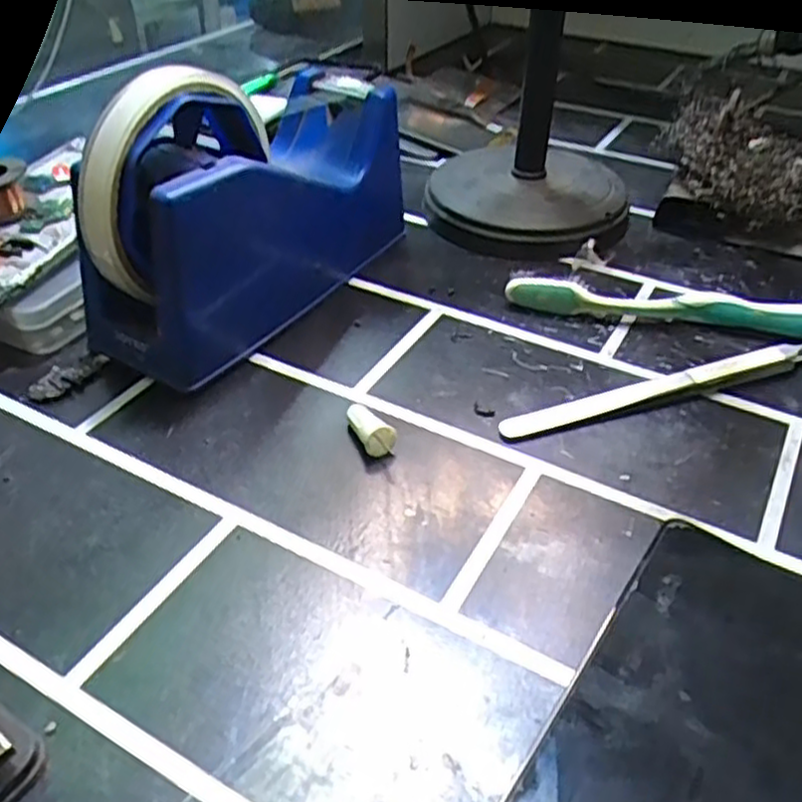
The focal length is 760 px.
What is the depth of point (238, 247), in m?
0.29
